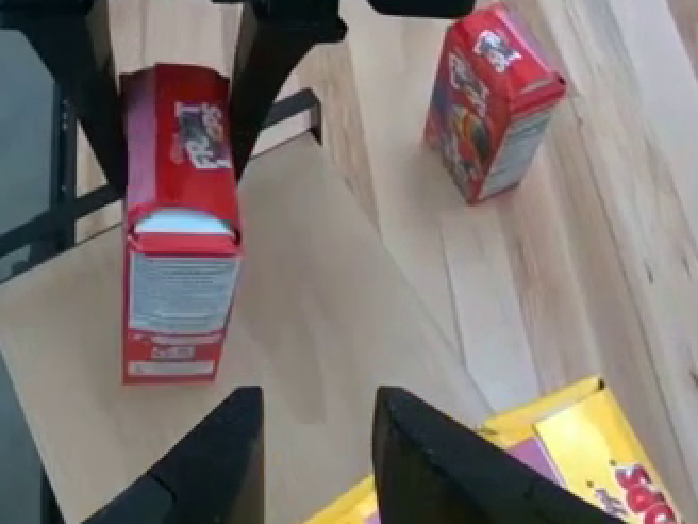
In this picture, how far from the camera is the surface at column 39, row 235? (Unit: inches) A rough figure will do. 12 inches
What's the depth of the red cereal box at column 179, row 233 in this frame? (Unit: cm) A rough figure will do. 21 centimeters
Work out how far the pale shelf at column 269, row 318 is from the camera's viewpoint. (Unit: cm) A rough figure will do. 33 centimeters
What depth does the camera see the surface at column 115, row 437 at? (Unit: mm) 305 millimeters
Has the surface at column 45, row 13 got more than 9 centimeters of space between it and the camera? yes
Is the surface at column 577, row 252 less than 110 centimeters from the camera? yes
